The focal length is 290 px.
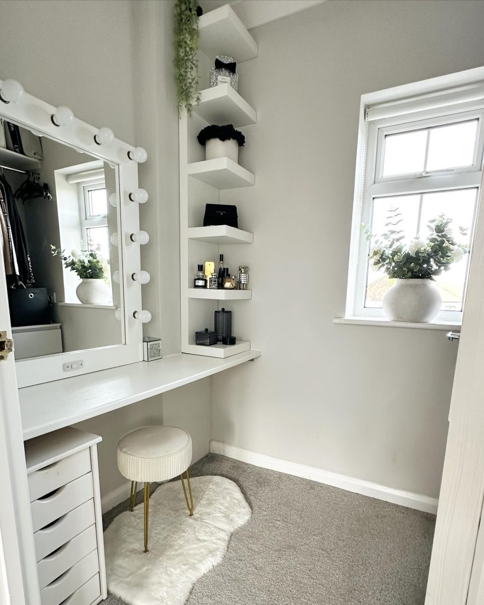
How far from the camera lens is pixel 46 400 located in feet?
3.33

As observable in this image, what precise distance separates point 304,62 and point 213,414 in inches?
88.9

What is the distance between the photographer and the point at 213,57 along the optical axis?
1797 mm

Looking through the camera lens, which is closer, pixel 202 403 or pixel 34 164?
pixel 34 164

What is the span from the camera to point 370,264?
68.1 inches

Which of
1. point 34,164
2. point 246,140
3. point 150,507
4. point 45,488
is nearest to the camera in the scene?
point 45,488

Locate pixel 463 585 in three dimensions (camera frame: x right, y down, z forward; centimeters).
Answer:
(53, 68, 70)

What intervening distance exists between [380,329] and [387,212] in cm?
67

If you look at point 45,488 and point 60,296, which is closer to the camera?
point 45,488

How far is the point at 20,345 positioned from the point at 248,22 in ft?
6.89

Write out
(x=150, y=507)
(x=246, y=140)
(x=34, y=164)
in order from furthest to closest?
(x=246, y=140) > (x=150, y=507) > (x=34, y=164)

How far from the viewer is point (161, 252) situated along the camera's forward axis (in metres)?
1.62

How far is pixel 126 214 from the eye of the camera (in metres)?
1.46

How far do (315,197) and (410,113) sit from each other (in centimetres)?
65

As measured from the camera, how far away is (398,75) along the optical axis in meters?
1.46

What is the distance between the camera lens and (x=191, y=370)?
143 centimetres

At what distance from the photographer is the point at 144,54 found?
1.49 m

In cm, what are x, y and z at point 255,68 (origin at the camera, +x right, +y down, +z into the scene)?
(8, -141, 177)

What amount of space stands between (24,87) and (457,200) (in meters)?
2.01

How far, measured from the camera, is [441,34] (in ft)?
4.48

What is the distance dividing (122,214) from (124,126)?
0.48 meters

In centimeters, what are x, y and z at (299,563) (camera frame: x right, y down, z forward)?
(25, 111, 125)
